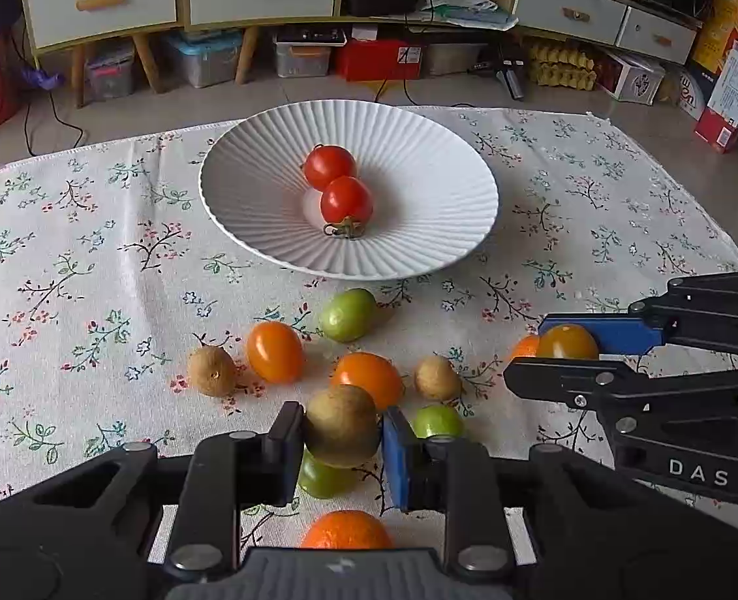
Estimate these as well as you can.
From where the camera sits, does the spot at x=688, y=101 lie nearer than the spot at x=80, y=380? Answer in JSON.
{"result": false}

From where the camera sits, does the spot at x=645, y=78 lie nearer than the spot at x=716, y=481? Answer in JSON.
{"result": false}

From where the camera sits, does the spot at x=627, y=109 lie nearer than the spot at x=292, y=392? Answer in JSON.
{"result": false}

Compute the depth of the spot at x=707, y=157 in camera coordinates. I need it in m. Answer in JSON.
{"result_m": 1.43}

Roughly how far is the spot at x=716, y=481 from the spot at x=627, y=109 in the actual scene? I need it in m. Answer in JSON.
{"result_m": 1.81}

How far is the spot at x=292, y=392 away from the spot at x=80, y=380? I need it in m. Answer in JSON.
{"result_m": 0.12}

What's the straight distance from the spot at x=688, y=101 over to the spot at x=707, y=157? I need it in m. Answer in JSON.
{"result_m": 0.37}

